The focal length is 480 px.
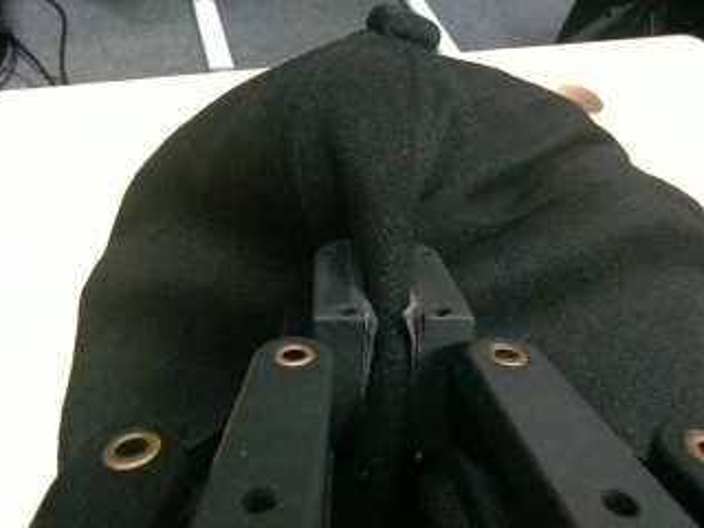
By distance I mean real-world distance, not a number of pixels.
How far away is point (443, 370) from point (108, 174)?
30.2 centimetres

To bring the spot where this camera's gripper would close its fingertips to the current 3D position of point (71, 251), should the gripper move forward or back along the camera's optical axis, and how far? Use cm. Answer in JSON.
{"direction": "forward", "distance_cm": 16.4}

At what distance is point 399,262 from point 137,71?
1323mm

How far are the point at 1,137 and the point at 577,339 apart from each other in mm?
372

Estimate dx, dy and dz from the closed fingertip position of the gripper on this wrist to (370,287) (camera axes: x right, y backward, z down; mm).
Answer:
(-1, 24, -2)

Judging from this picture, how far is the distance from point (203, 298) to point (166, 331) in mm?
13

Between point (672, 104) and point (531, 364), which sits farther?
point (672, 104)

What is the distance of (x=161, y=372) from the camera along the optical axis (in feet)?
0.394

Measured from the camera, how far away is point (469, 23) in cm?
157.4

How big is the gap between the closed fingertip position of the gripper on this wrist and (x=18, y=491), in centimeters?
20.9

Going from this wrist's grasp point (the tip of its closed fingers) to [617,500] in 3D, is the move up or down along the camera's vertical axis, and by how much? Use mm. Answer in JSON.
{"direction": "down", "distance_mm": 19}

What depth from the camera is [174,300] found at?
0.430 ft

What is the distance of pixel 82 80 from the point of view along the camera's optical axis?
1128mm

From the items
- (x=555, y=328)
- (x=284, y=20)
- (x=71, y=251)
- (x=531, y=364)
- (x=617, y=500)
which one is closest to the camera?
(x=617, y=500)

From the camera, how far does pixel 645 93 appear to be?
1.503 ft

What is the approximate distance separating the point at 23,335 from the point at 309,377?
248mm

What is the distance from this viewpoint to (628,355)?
0.120m

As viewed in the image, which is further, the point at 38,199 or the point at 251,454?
the point at 38,199

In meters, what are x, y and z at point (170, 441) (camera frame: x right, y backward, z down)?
(-0.023, -0.059, 0.023)

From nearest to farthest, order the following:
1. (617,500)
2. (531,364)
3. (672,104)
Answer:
(617,500) → (531,364) → (672,104)

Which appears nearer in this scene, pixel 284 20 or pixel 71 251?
pixel 71 251

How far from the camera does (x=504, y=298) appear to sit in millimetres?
127

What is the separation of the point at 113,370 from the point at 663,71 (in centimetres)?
56.5

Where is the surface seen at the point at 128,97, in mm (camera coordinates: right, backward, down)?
(-171, -354, -127)

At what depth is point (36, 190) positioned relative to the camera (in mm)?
296

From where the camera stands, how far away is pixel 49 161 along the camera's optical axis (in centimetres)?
31.0

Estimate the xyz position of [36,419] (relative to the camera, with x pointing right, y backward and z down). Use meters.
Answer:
(-0.157, -0.226, 0.077)
